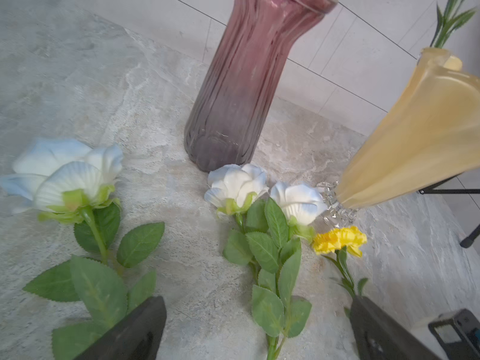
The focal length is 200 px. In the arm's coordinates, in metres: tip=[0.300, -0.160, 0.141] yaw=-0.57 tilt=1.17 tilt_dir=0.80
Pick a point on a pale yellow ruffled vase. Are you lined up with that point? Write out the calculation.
Pale yellow ruffled vase: pixel (430, 139)
Where the gripper would land if lowered vertically: (199, 327)
Offset right in the image ≈ 0.172 m
Offset up in the image ≈ 0.143 m
Image right, in the arm's axes = (cos(yaw), sin(yaw)) = (cos(-0.57), sin(-0.57)) = (0.842, -0.540)
Image up, in the arm's axes = (-sin(yaw), cos(yaw)) = (0.540, 0.842)
Move = offset right × image right + offset up × image up = 0.172 × (0.842, -0.540) + 0.143 × (0.540, 0.842) = (0.222, 0.028) m
Goal = tip + move = (0.300, -0.160) + (0.222, 0.028) = (0.522, -0.132) m
Length of the move = √(0.222² + 0.028²) = 0.224 m
Lined up (within 0.02 m)? 0.224 ≥ 0.02, so no
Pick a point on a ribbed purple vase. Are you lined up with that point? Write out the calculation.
Ribbed purple vase: pixel (244, 93)
Where the gripper would land if lowered vertically: (199, 327)
Offset right in the image ≈ -0.012 m, after correcting for the viewing angle (in raw pixels, the point is right of the landing spot)
Offset up in the image ≈ 0.184 m
Image right, in the arm's axes = (cos(yaw), sin(yaw)) = (cos(-0.57), sin(-0.57)) = (0.842, -0.540)
Image up, in the arm's axes = (-sin(yaw), cos(yaw)) = (0.540, 0.842)
Move = offset right × image right + offset up × image up = -0.012 × (0.842, -0.540) + 0.184 × (0.540, 0.842) = (0.089, 0.161) m
Goal = tip + move = (0.300, -0.160) + (0.089, 0.161) = (0.389, 0.001) m
Length of the move = √(0.089² + 0.161²) = 0.184 m
Lined up (within 0.02 m)? 0.184 ≥ 0.02, so no
